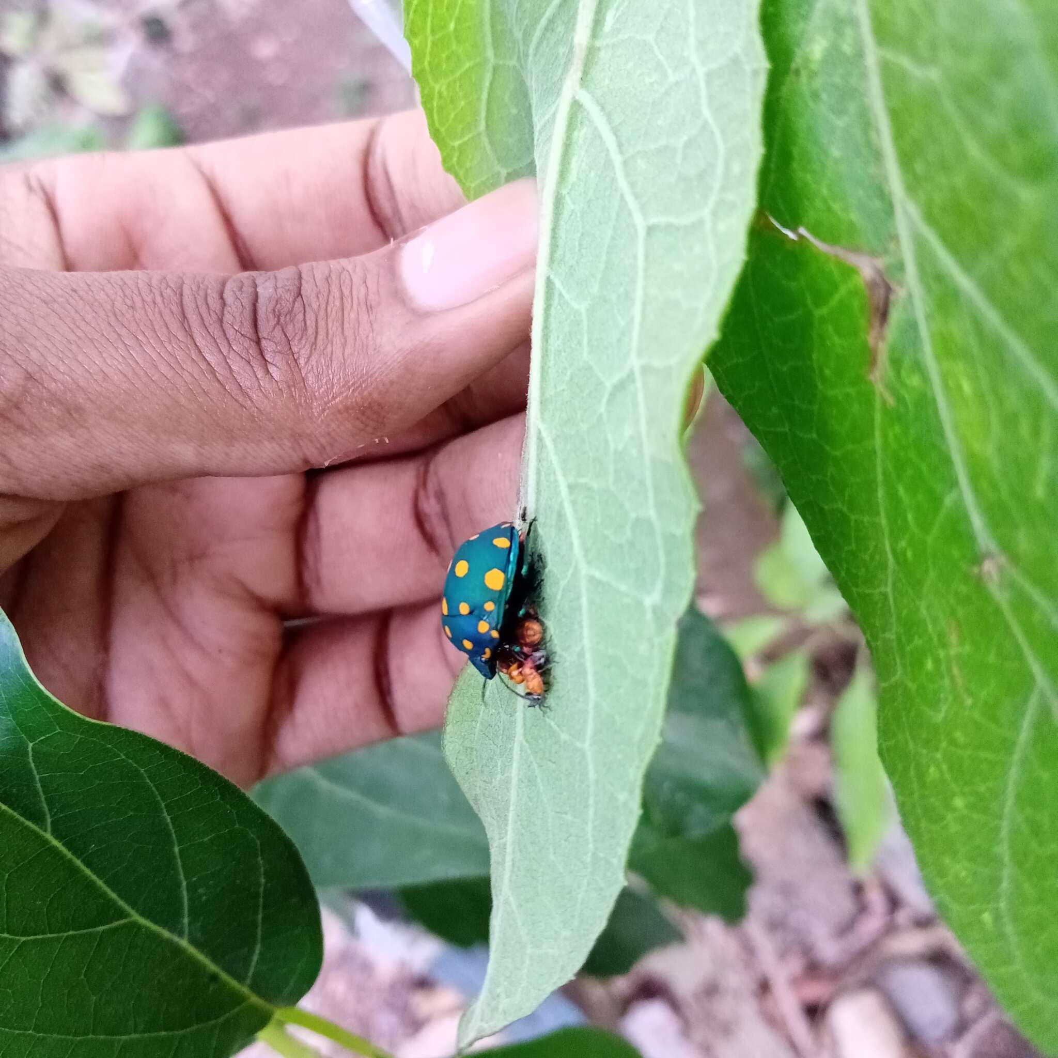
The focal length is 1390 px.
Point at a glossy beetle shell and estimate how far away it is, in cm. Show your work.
Location: (480, 593)
Edge pixels: (471, 663), (493, 526)
Span in pixels = √((493 − 471)² + (663 − 526)²) = 139 px
Actual span ≈ 1.5 cm
Depth = focal length × actual span / span in pixels = 1390 × 1.5 / 139 = 15.0 cm
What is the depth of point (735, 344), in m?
0.125
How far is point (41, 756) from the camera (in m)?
0.140
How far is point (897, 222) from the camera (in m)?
0.114
